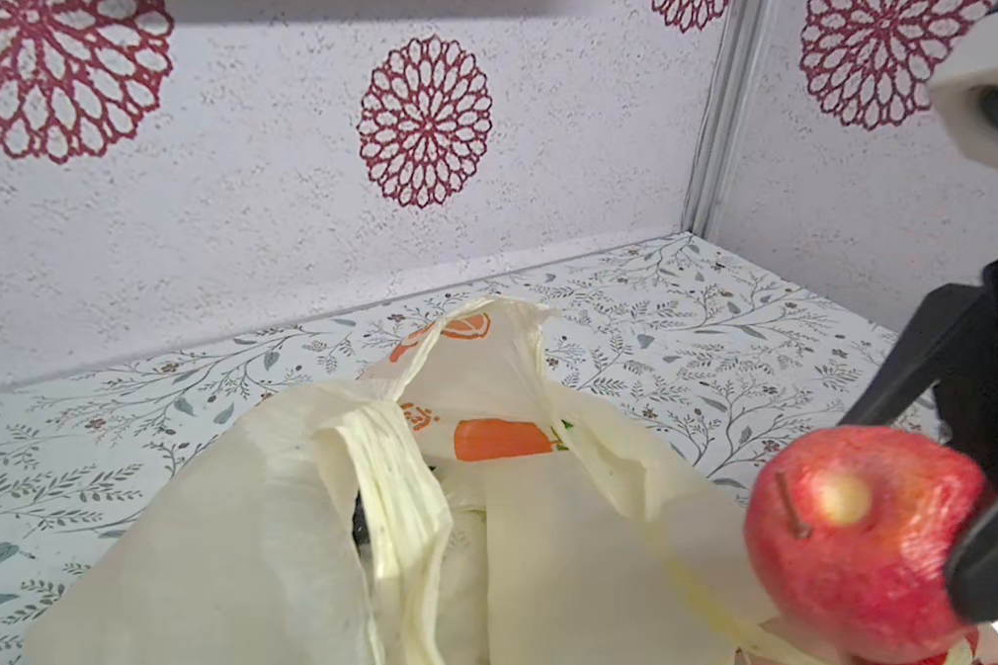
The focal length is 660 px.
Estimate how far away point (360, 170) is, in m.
0.71
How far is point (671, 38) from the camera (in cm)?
85.1
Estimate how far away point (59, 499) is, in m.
0.49
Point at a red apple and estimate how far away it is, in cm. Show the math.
Pixel: (865, 499)
Edges: (846, 650), (874, 428)
Size in pixels = sqrt((874 - 846)^2 + (650 - 428)^2) = 224 px
True size ≈ 5.3 cm
Depth = focal length * true size / size in pixels = 660 * 5.3 / 224 = 15.6 cm
